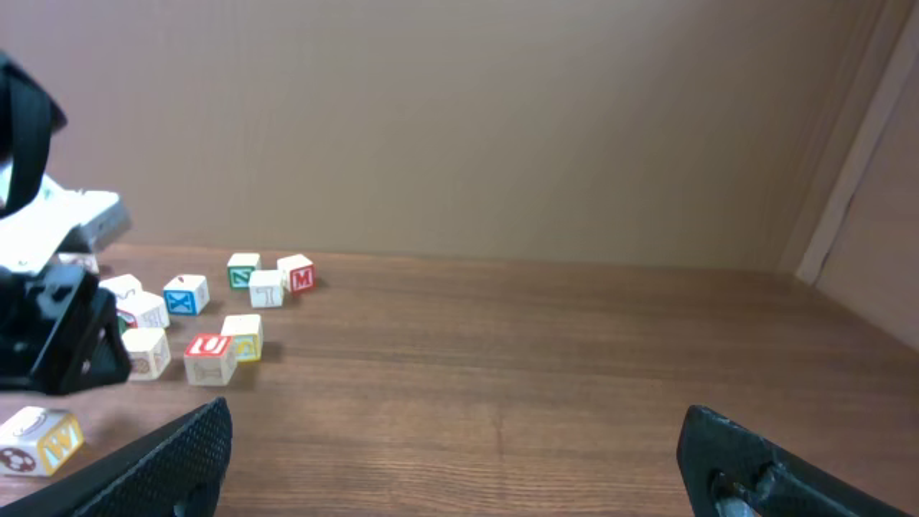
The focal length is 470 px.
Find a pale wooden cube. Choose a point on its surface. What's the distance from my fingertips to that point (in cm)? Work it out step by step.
Where the fingertips would meet: at (453, 428), depth ≈ 9.5 cm
Pale wooden cube: at (43, 432), depth ≈ 28.6 cm
Ahead = object depth - fingertip depth = 28.6 - 9.5 = 19.1 cm
Right of the fingertips ≈ -25.5 cm
Down from the fingertips ≈ 7.4 cm
Distance = √(ahead² + right² + down²) = √(19.1² + (-25.5)² + 7.4²) = 32.7 cm
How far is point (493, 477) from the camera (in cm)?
31.8
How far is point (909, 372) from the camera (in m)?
0.481
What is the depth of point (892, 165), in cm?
56.9
